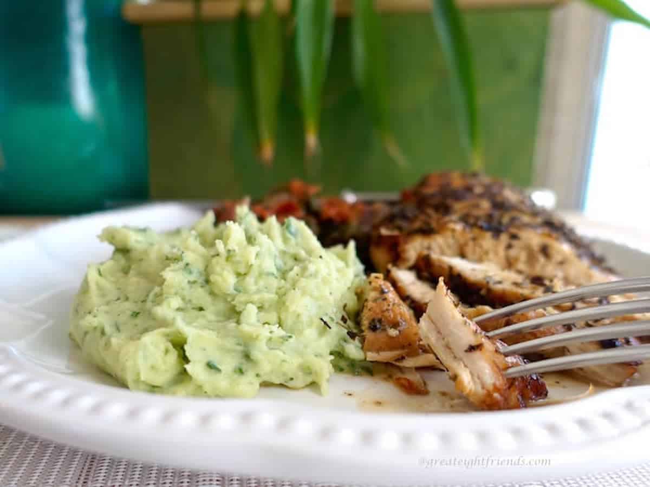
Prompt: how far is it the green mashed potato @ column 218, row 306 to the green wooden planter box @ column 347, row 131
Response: I get 32.4 centimeters.

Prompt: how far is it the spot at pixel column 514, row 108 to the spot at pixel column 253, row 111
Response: I get 19.0 centimeters.

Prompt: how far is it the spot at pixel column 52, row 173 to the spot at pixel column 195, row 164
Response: I get 13.4 centimeters.

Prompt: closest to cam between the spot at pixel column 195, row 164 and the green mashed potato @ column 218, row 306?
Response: The nearer one is the green mashed potato @ column 218, row 306.

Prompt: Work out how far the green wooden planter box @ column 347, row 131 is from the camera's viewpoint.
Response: 55.0 centimeters from the camera.

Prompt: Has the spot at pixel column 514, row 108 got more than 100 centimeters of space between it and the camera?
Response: No.

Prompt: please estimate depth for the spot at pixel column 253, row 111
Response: Looks like 48.4 centimeters.

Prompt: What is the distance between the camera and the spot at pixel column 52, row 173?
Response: It's roughly 46.1 centimeters from the lens.

